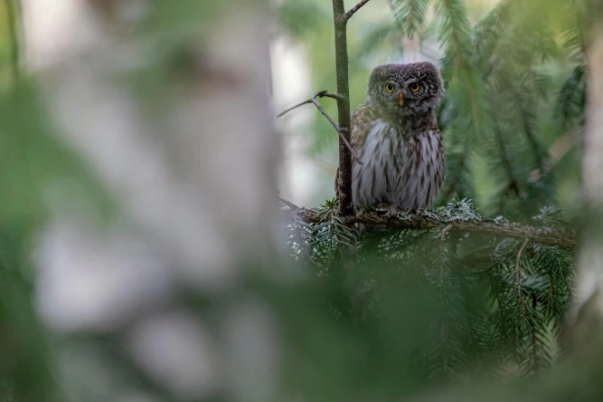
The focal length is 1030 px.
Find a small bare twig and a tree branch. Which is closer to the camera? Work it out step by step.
Small bare twig: at (325, 116), depth ≈ 98.5 cm
Tree branch: at (458, 224), depth ≈ 112.4 cm
Comparison: 98.5 < 112.4
Closer to the camera: small bare twig
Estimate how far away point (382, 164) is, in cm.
158.7
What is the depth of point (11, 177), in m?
0.685
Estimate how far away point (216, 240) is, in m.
0.730
